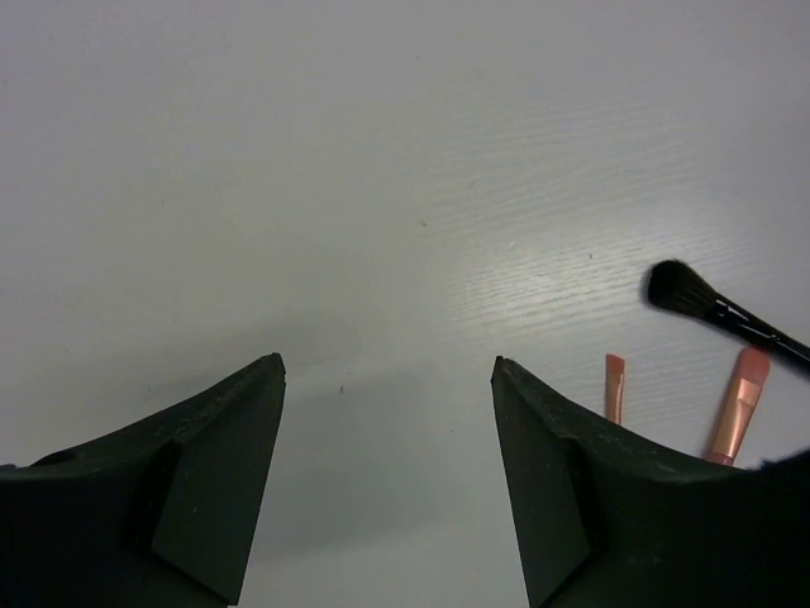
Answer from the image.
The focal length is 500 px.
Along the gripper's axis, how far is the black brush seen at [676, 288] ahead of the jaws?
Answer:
8.2 cm.
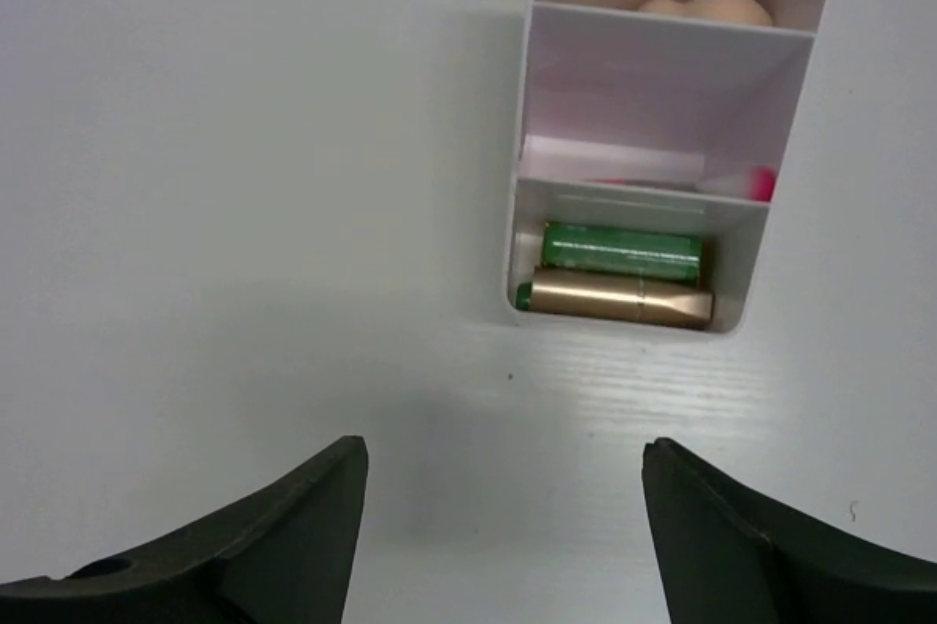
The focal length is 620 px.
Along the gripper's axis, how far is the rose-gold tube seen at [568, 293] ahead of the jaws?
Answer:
11.7 cm.
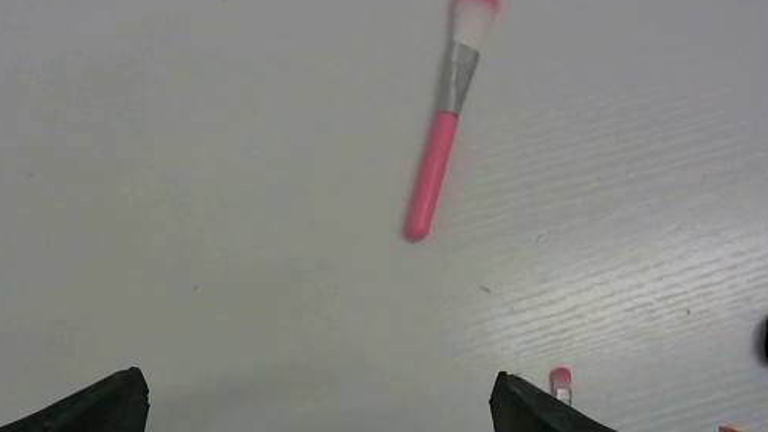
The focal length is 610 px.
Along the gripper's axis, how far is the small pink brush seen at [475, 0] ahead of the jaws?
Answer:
21.2 cm.
